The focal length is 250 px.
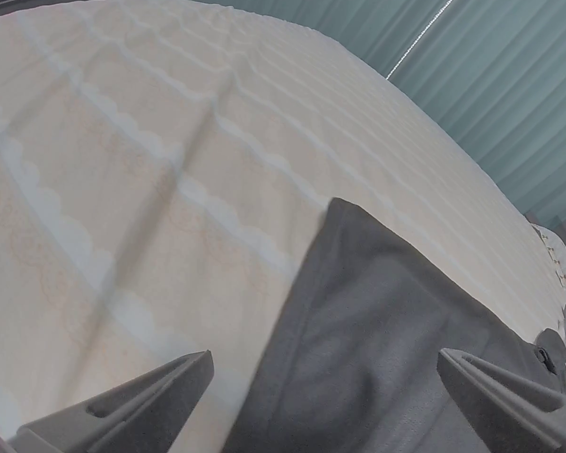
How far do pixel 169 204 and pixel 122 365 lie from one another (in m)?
0.089

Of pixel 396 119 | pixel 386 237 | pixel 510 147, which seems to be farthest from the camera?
pixel 510 147

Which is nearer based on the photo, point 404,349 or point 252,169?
point 404,349

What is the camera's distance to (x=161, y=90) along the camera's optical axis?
0.654ft

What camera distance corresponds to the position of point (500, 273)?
1.030ft

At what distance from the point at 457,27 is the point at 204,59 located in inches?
60.29

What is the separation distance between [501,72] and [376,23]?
0.790m

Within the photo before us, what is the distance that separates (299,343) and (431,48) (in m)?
1.662

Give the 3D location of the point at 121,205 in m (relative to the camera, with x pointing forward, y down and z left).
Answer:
(0.124, -0.012, 0.088)

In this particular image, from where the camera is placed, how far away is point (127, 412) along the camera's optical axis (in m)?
0.048

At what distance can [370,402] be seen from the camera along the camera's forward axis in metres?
0.110

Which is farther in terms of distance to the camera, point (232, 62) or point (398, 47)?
point (398, 47)

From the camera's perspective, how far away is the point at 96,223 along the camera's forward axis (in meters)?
0.113

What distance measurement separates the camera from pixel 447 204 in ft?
1.147

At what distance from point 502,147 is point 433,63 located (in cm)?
67.4

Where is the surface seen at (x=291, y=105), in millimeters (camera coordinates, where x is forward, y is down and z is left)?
(289, -151, -7)

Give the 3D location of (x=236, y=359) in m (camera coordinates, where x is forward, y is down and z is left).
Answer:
(0.108, 0.063, 0.024)

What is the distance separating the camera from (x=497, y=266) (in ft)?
1.045

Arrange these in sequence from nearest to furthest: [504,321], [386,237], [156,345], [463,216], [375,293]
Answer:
1. [156,345]
2. [375,293]
3. [386,237]
4. [504,321]
5. [463,216]

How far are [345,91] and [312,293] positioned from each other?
0.445 metres

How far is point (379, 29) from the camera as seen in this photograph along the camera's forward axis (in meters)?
1.150

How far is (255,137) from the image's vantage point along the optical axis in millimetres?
215

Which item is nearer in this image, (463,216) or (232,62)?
(232,62)
